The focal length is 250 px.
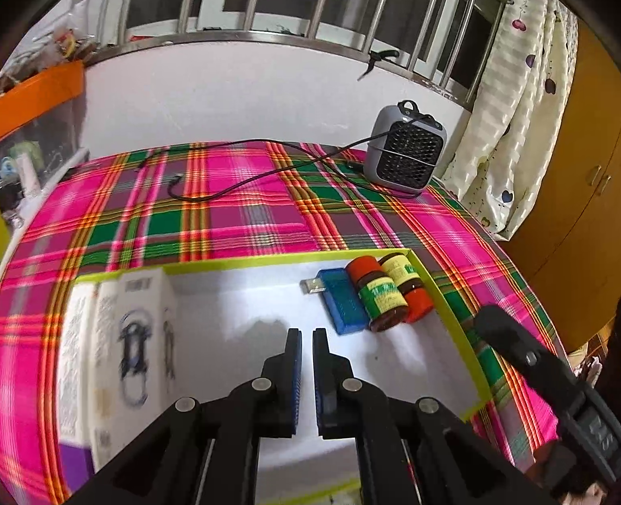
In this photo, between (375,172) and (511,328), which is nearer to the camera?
(511,328)

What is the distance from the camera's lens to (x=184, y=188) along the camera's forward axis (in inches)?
10.61

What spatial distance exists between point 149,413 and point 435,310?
0.211 meters

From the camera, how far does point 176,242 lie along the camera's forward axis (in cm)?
20.6

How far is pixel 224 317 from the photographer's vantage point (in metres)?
0.163

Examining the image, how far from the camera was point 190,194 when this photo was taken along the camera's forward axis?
25.8 centimetres

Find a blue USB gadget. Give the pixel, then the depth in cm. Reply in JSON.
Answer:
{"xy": [344, 306], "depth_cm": 17.5}

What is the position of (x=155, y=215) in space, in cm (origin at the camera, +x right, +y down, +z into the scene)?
(-16.5, -4.3, 22.5)

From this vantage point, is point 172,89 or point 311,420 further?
point 172,89

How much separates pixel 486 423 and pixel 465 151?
76.2 cm

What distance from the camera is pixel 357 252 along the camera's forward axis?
0.642 feet

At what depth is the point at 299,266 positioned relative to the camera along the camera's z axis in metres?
0.185

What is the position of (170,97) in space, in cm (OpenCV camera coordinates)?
(-29.3, -33.8, 38.7)

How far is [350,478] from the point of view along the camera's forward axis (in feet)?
0.327

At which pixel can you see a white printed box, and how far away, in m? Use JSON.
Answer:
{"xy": [122, 343], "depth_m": 0.092}

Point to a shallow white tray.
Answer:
[452,310]

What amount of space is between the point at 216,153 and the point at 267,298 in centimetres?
27.9

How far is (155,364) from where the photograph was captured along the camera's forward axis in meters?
0.091

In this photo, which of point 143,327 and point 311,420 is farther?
point 311,420

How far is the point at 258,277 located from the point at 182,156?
27.9 centimetres
